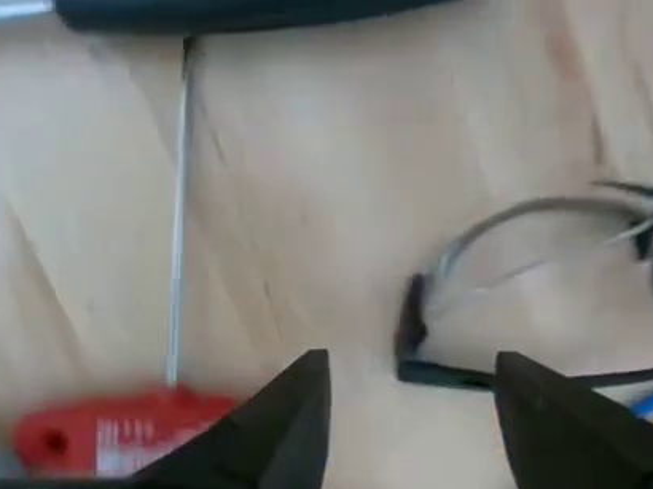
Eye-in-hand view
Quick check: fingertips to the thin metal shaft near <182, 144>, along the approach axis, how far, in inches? The thin metal shaft near <182, 144> is 2.0 inches ahead.
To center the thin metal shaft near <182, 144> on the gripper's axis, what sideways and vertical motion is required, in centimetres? The sideways and vertical offset from the gripper's axis to the thin metal shaft near <182, 144> is 6.2 centimetres to the left and 4.3 centimetres up.
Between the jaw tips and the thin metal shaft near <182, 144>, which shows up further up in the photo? In the photo, the thin metal shaft near <182, 144> appears further up.
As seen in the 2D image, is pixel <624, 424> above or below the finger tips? In the 2D image, pixel <624, 424> is below the finger tips.
